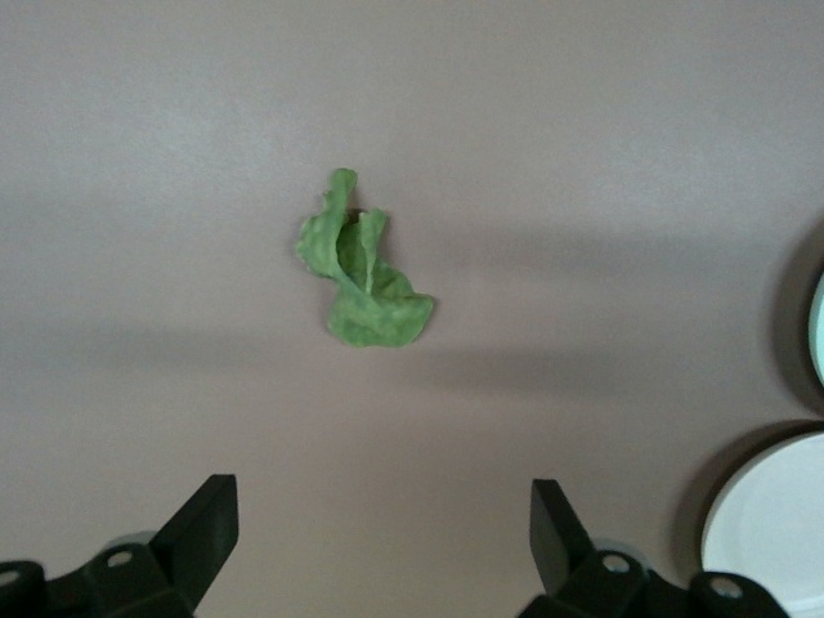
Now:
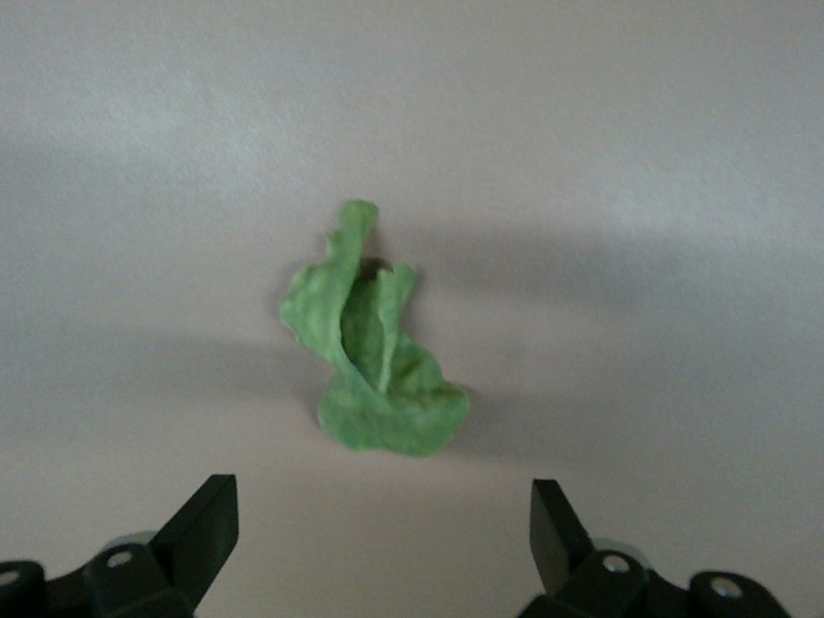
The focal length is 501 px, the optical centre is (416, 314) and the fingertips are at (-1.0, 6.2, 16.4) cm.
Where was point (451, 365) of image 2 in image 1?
[418, 280]
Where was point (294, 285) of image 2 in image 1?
[303, 230]
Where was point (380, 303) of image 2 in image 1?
[361, 235]
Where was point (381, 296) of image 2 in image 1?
[362, 230]
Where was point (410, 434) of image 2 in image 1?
[390, 324]
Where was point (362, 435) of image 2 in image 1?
[359, 332]
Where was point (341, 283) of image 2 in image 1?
[335, 223]
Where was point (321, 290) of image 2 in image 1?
[321, 229]
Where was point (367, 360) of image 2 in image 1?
[357, 274]
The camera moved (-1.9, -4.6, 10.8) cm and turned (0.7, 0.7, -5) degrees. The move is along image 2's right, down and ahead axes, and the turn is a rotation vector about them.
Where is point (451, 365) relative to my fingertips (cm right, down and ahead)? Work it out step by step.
In image 1: (418, 280)
Lens distortion: small
Without the rotation = (418, 280) rotated by (-0.7, -0.7, 5) degrees = (415, 286)
Parallax in y = 286 − 365 = -79 px
Pixels from centre = 286 − 314 = -28 px
Depth = (focal length × move down − pixels from centre × move ahead) / parallax = (501 × (-4.6) − (-28) × 10.8) / (-79) = (-2304.6 − (-302.4)) / (-79) = -2002.2 / (-79) = 25.3 cm
Right of the camera = (x − centre x) × depth / focal length = (451 − 416) × 25.3 / 501 = 1.8 cm
Down from the camera = (y − centre y) × depth / focal length = (365 − 314) × 25.3 / 501 = 2.6 cm
Offset = (right, down, depth) − fingertips = (1.8, 2.6, 25.3) − (-1.0, 6.2, 16.4) = (2.8, -3.6, 8.9) cm
Between the fingers? no
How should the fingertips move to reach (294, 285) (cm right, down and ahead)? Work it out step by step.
In image 1: (303, 230)
Lens distortion: small
Without the rotation = (303, 230) rotated by (-0.7, -0.7, 5) degrees = (304, 226)
Parallax in y = 226 − 285 = -59 px
Pixels from centre = 226 − 314 = -88 px
Depth = (focal length × move down − pixels from centre × move ahead) / parallax = (501 × (-4.6) − (-88) × 10.8) / (-59) = (-2304.6 − (-950.4)) / (-59) = -1354.2 / (-59) = 23.0 cm
Right of the camera = (x − centre x) × depth / focal length = (294 − 416) × 23.0 / 501 = -5.6 cm
Down from the camera = (y − centre y) × depth / focal length = (285 − 314) × 23.0 / 501 = -1.3 cm
Offset = (right, down, depth) − fingertips = (-5.6, -1.3, 23.0) − (-1.0, 6.2, 16.4) = (-4.6, -7.5, 6.6) cm
Between the fingers? no
